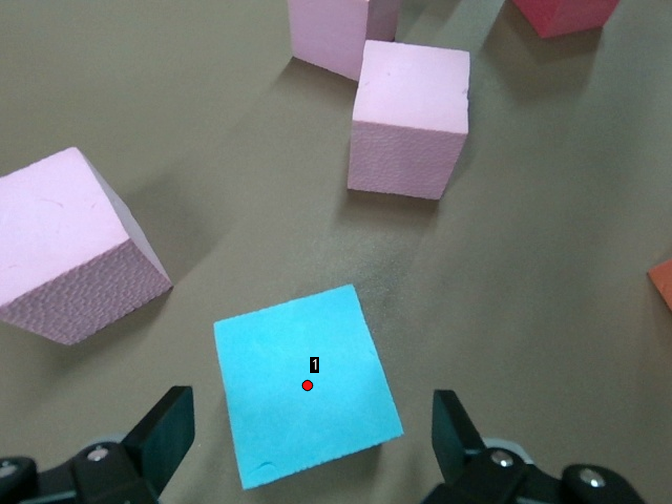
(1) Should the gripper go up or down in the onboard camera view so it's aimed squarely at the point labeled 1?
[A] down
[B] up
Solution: B
